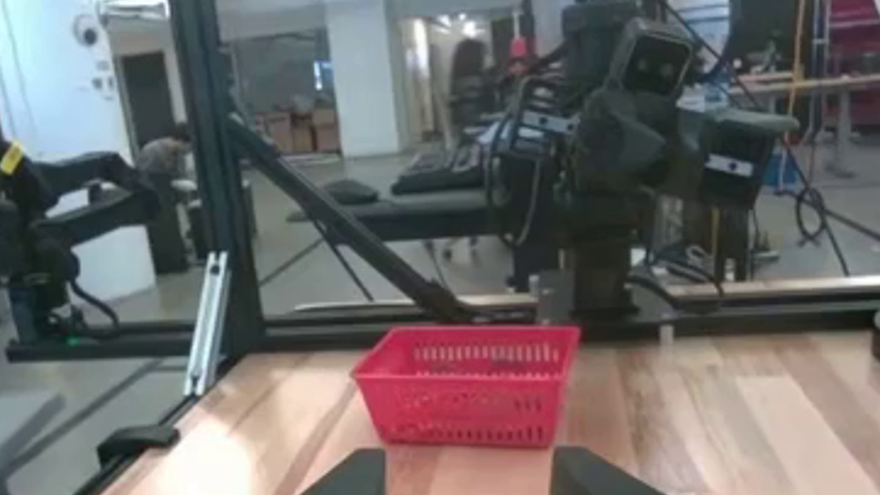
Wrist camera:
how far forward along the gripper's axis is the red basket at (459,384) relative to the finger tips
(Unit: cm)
39.9cm

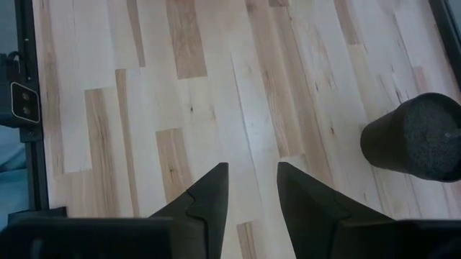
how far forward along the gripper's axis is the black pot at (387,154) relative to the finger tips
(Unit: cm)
21.0cm

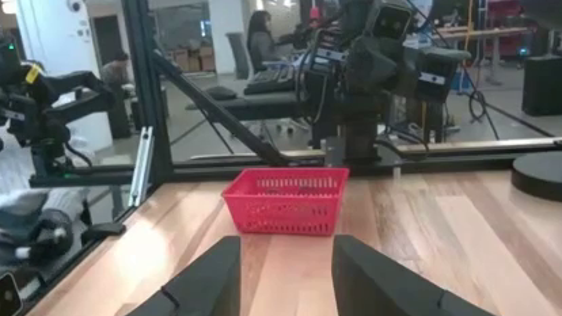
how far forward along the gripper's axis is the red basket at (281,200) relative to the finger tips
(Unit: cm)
39.9cm

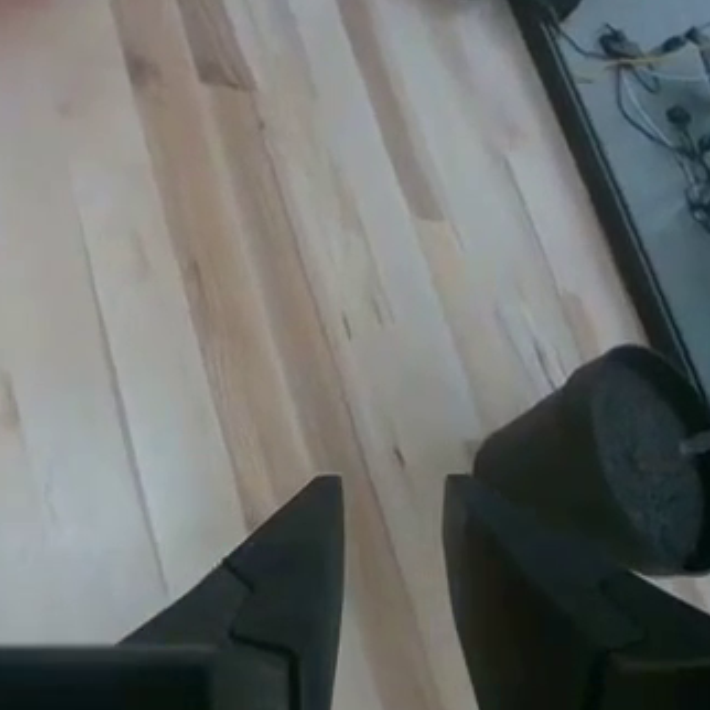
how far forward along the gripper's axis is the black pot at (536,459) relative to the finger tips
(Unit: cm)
23.8cm

